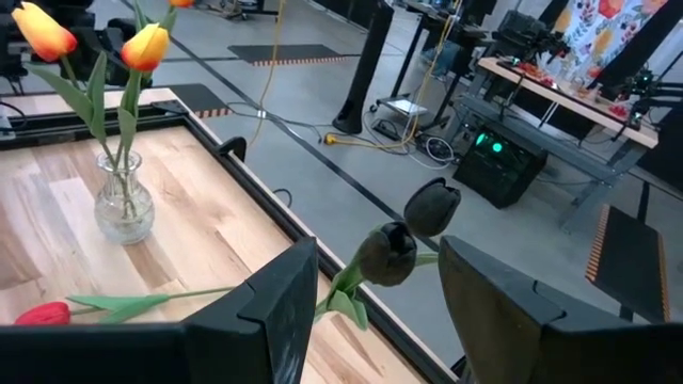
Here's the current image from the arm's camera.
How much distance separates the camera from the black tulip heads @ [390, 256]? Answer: Roughly 190 mm from the viewpoint.
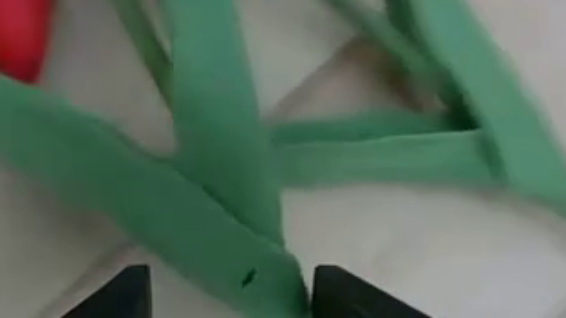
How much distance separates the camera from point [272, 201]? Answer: Roughly 107 mm from the viewpoint.
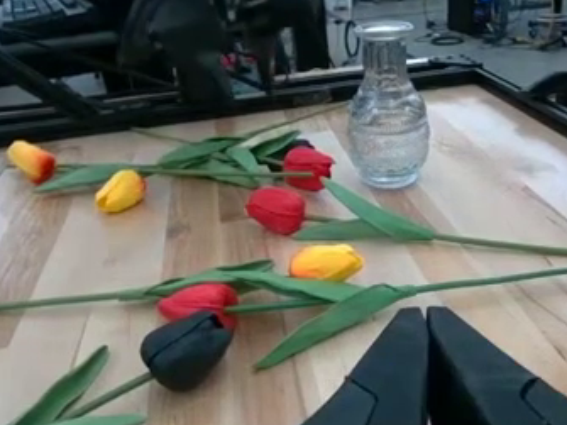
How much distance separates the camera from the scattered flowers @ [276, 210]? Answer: Roughly 432 mm from the viewpoint.
